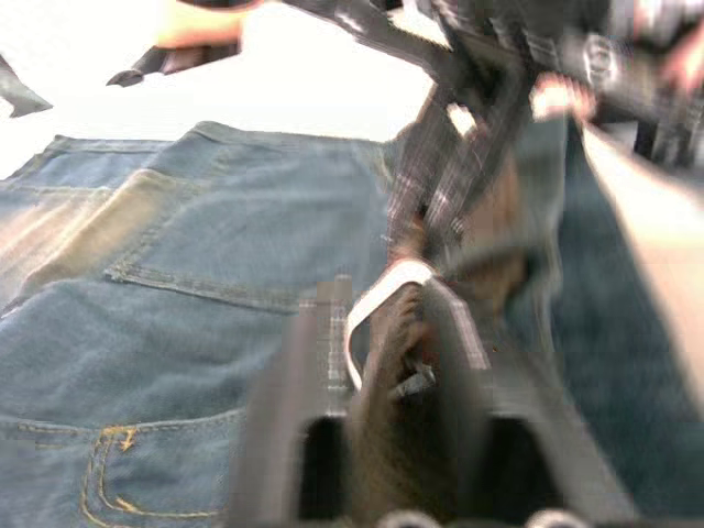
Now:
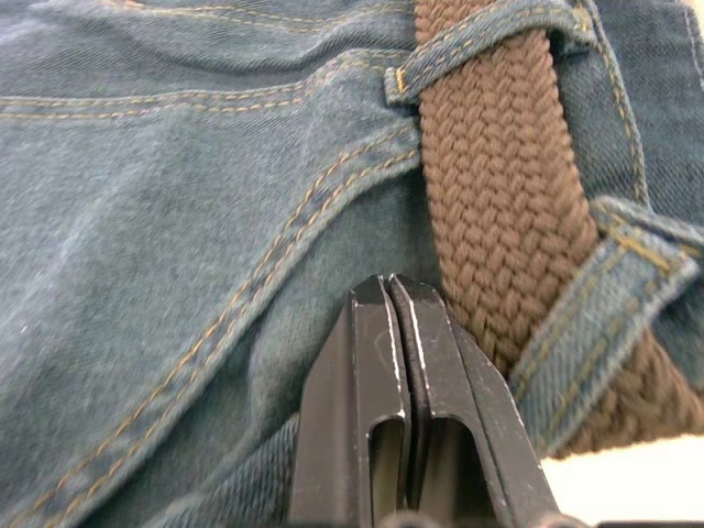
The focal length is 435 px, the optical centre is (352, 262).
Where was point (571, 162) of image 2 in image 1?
moved
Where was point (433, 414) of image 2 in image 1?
moved
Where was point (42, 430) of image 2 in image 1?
out of view
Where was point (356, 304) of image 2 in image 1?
moved
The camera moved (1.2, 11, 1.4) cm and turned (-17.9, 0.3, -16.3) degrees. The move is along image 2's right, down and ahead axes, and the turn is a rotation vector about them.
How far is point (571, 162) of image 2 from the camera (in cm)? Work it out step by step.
Same point in image 1: it moved, so can't triangulate
Estimated depth ≈ 8.2 cm
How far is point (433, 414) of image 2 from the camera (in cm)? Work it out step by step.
Same point in image 1: it moved, so can't triangulate
Estimated depth ≈ 6.0 cm
